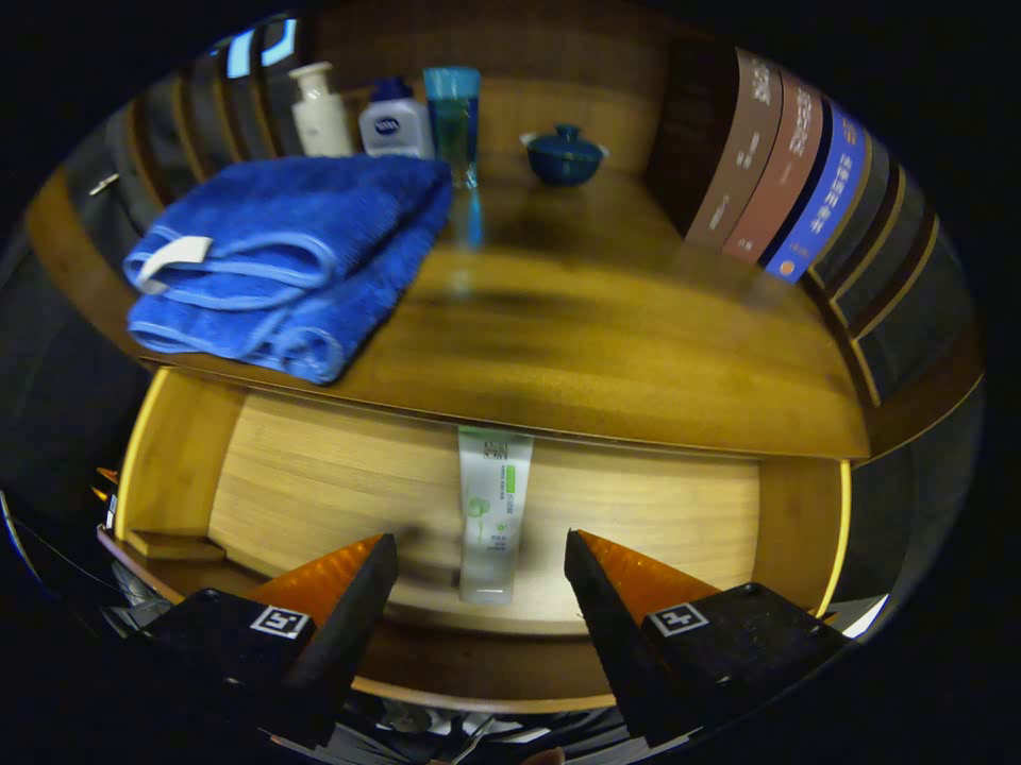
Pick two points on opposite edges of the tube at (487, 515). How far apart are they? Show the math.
True span ~ 3.7 cm
Edges: (461, 513), (523, 520)
Span in pixels = sqrt((523 - 461)**2 + (520 - 513)**2) = 62 px
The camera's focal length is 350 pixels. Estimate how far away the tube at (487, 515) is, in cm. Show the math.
Distance from the camera = focal length * true span / span in pixels = 350 * 3.7 / 62 = 20.9 cm
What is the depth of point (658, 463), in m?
0.218
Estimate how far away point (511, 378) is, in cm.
15.4
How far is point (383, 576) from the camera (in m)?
0.117
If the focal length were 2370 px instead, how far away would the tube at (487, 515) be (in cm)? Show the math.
Distance from the camera = focal length * true span / span in pixels = 2370 * 3.7 / 62 = 141.4 cm
